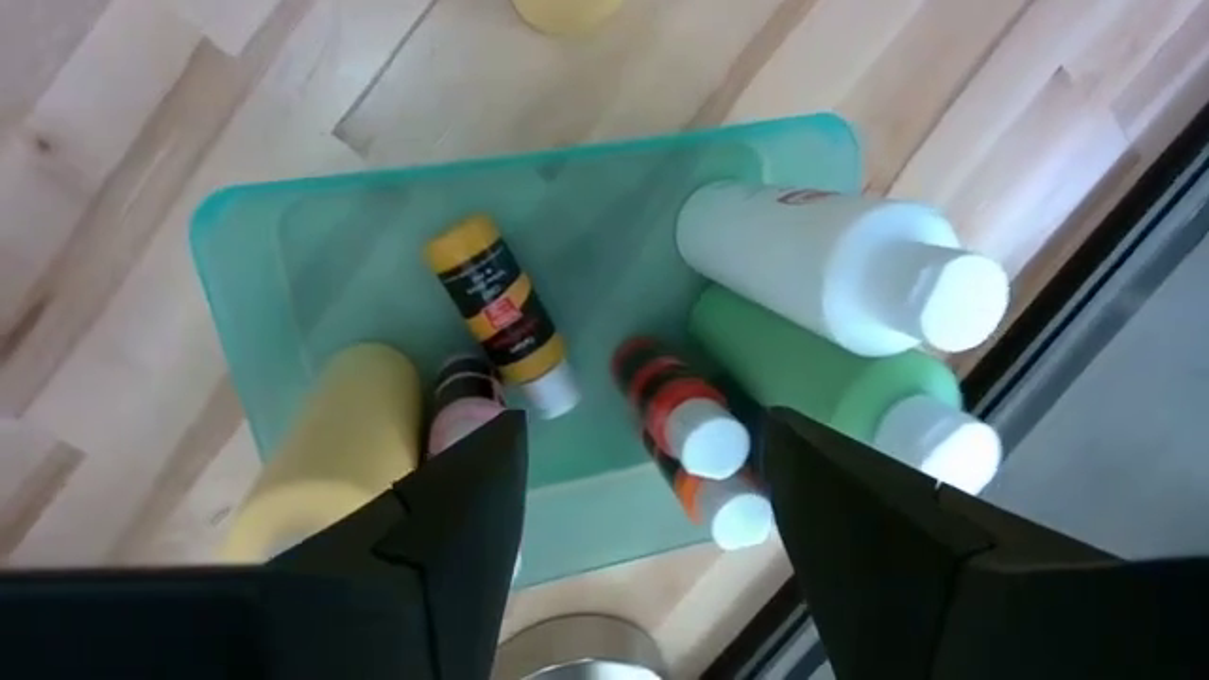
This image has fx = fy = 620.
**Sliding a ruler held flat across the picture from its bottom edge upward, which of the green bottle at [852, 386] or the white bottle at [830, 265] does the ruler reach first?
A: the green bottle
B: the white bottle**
A

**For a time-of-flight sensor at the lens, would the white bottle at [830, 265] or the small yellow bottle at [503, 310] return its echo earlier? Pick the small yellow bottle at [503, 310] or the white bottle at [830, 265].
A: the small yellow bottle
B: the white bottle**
B

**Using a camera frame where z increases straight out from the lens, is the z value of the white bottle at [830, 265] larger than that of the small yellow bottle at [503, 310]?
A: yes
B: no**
B

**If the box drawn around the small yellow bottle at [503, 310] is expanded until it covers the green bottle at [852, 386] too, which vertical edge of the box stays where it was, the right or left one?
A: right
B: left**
B

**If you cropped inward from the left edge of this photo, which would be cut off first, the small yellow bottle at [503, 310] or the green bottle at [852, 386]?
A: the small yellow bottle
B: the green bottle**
A

